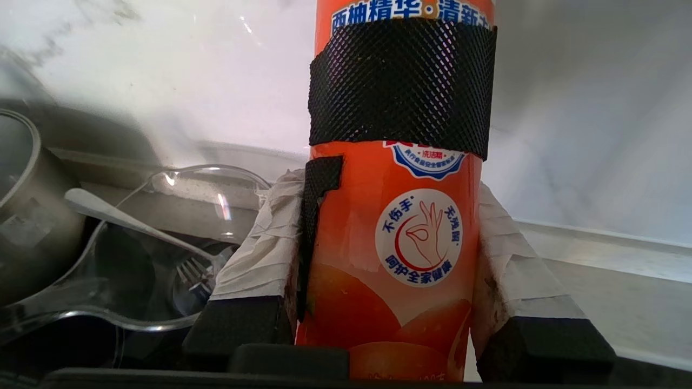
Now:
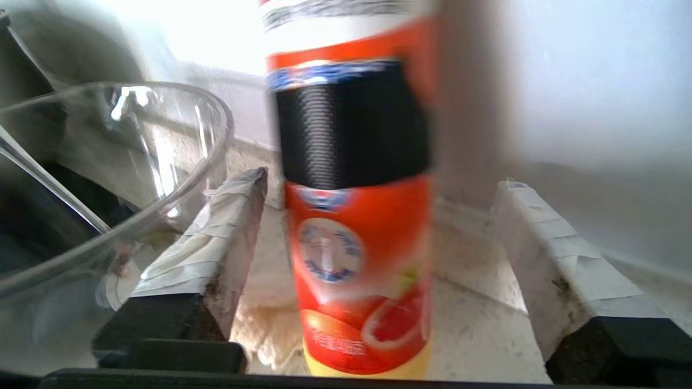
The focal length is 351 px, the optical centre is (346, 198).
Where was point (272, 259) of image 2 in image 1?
hidden
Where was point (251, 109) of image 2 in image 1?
[253, 163]
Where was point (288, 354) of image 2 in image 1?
hidden
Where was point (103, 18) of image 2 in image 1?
[115, 112]
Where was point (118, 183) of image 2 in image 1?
[162, 223]
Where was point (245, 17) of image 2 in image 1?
[252, 122]
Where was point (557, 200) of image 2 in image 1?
hidden
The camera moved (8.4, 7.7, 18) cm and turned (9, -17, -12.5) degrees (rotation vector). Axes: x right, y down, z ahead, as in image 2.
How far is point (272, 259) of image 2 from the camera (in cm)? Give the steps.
In image 1: hidden, so can't triangulate
Estimated depth ≈ 22.4 cm
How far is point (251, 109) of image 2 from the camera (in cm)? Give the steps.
In image 1: (253, 163)
Lens distortion: small
Corrected for the turn = (253, 163) rotated by (-9, 17, 12.5) degrees = (362, 211)
Disparity in x = 362 - 251 = 111 px
Pixels from centre = 362 - 346 = 16 px
Depth = (focal length * move right - pixels from centre * move ahead) / disparity = (351 * 8.4 - 16 * 18) / 111 = (2948.4 - 288) / 111 = 2660.4 / 111 = 24.0 cm
